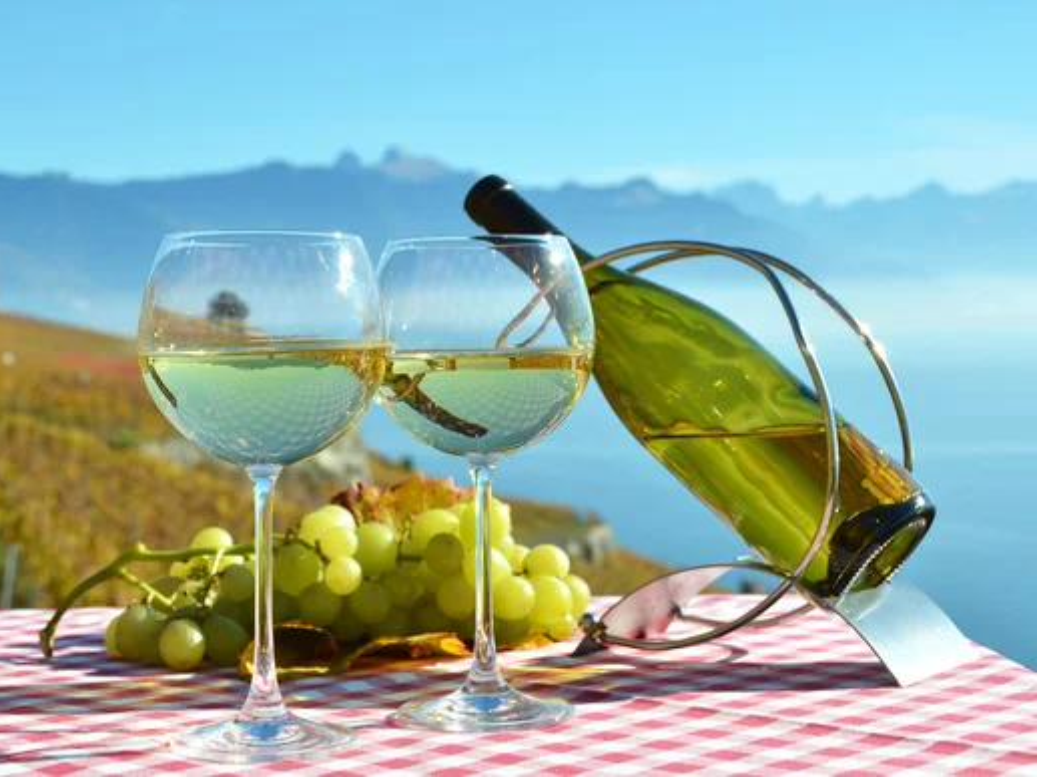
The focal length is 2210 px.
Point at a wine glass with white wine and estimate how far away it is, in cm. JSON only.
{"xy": [263, 408], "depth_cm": 88.5}
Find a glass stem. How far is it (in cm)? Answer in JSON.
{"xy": [263, 603], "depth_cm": 90.6}
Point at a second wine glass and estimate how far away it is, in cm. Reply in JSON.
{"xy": [482, 404], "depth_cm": 93.9}
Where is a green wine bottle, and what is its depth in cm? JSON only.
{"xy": [735, 422], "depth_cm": 110.2}
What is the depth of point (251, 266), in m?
0.886
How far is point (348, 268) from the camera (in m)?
0.901
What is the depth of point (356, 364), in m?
0.893
